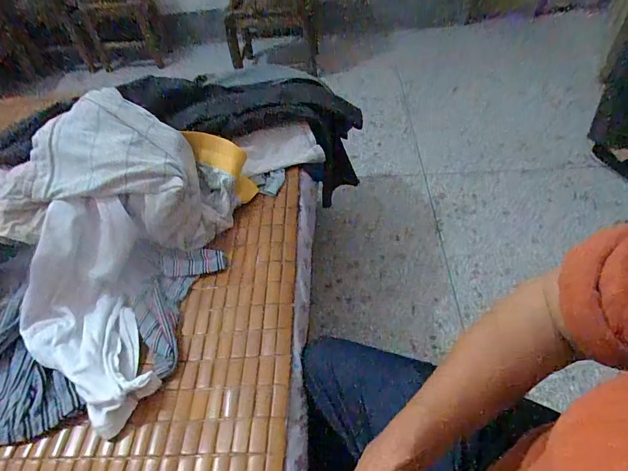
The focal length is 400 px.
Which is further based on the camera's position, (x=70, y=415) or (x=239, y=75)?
(x=239, y=75)

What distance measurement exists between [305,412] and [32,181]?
55.7cm

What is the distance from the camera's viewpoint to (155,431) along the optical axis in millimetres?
513

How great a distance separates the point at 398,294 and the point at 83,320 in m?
0.796

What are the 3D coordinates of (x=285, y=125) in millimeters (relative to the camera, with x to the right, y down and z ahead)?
(-58, -224, 825)

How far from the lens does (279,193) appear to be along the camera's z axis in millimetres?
773

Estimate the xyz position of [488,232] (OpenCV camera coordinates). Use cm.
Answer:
(50.3, -0.8, 116.4)

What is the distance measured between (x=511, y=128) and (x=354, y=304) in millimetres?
659

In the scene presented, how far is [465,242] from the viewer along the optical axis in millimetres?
1179

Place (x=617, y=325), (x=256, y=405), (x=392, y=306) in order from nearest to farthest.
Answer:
(x=617, y=325), (x=256, y=405), (x=392, y=306)

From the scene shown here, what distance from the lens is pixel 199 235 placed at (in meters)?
0.695

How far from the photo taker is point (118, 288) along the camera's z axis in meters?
0.649

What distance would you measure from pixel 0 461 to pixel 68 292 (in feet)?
0.744

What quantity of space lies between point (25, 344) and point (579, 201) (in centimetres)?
136.1

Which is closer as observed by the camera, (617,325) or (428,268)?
(617,325)

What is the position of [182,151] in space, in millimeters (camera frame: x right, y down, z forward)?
(-227, -145, 700)

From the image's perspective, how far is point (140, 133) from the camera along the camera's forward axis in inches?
27.17

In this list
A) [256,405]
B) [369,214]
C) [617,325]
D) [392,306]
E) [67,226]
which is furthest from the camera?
[369,214]

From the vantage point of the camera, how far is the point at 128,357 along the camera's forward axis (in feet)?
1.852

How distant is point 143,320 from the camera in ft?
1.988

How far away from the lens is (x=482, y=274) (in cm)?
110.7

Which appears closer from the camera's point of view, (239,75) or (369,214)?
(239,75)

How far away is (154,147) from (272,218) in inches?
9.15
